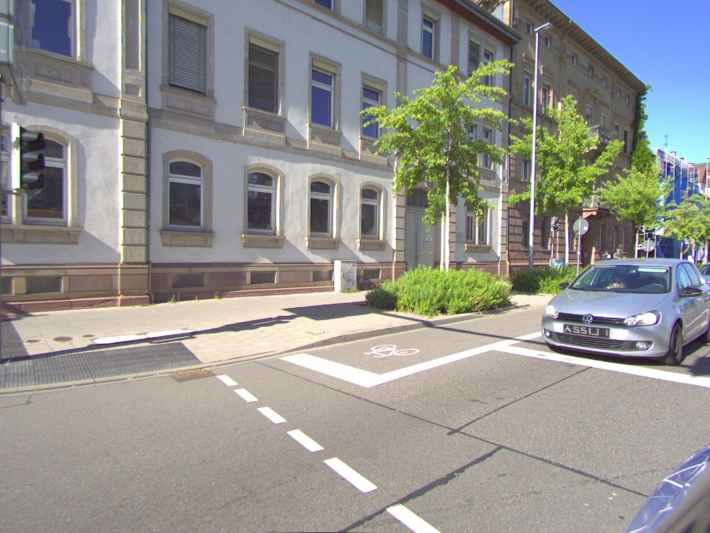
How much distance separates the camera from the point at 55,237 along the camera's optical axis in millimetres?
9461

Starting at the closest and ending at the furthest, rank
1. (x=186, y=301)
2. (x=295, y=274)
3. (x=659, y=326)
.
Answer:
(x=659, y=326)
(x=186, y=301)
(x=295, y=274)

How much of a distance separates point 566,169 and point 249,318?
15283 millimetres

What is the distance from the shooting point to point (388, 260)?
17335 millimetres

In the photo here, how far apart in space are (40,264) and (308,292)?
7374mm

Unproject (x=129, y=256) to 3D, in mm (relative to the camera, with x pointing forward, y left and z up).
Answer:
(10472, 5544, 248)

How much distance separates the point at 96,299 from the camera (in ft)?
32.8

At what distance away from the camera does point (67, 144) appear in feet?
31.5

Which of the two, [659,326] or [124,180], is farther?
[124,180]

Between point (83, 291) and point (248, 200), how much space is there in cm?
508

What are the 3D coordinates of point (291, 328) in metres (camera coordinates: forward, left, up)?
(8.30, 1.21, -1.13)

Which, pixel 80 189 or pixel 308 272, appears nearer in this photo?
pixel 80 189

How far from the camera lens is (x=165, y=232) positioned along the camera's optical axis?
11211 mm

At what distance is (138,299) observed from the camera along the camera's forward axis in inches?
417

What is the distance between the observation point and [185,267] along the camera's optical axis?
1167 cm

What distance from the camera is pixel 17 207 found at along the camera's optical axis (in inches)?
352

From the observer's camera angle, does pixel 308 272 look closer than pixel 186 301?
No

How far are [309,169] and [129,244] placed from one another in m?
6.24

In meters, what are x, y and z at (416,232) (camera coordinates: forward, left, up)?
(19.20, -2.62, 1.41)

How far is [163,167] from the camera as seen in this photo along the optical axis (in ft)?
36.8

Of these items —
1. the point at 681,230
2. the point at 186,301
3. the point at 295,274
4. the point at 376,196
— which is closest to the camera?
the point at 186,301

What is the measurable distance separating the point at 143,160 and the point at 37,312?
4.15 meters

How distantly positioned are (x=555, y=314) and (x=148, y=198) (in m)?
9.44
